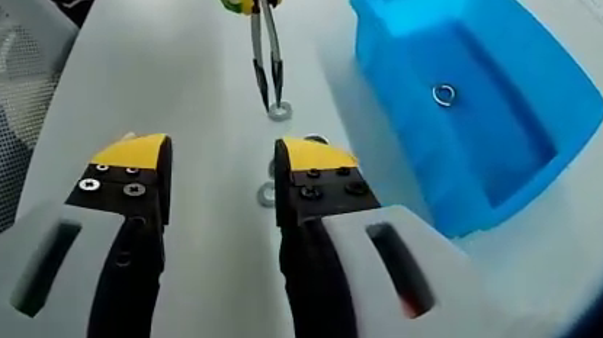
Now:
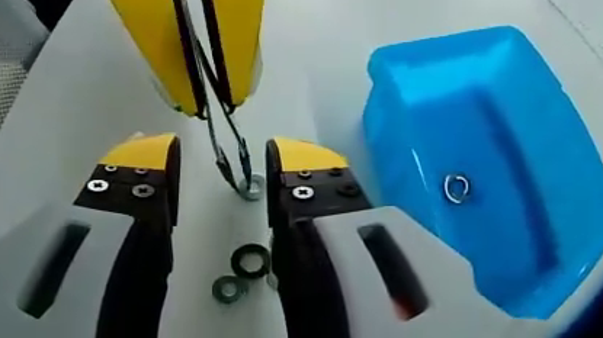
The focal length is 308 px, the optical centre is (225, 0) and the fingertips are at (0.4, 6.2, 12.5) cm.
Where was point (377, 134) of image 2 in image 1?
[368, 60]
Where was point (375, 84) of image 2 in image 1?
[360, 18]
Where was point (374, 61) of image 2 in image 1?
out of view
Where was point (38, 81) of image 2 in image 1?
[77, 69]
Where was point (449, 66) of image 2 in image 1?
[422, 0]
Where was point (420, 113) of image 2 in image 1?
[405, 41]
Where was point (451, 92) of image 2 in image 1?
[429, 24]
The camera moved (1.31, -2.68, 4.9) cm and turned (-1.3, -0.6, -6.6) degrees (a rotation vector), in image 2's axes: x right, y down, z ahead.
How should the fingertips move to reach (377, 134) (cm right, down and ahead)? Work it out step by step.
Same point in image 1: (368, 60)
Lens distortion: too large to triangulate
Depth ~ 13.5 cm
Right of the camera ~ 7.8 cm
Down from the camera ~ 6.9 cm
From the fingertips = (right, down, depth) - fingertips = (7.8, 6.9, 13.5) - (0.4, 6.2, 12.5) = (7.4, 0.7, 1.0) cm
Between the fingers? no
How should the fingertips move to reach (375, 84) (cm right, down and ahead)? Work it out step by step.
Same point in image 1: (360, 18)
Lens distortion: too large to triangulate
Depth ~ 13.4 cm
Right of the camera ~ 7.3 cm
Down from the camera ~ 4.1 cm
From the fingertips = (right, down, depth) - fingertips = (7.3, 4.1, 13.4) - (0.4, 6.2, 12.5) = (6.9, -2.1, 0.9) cm
Between the fingers? no
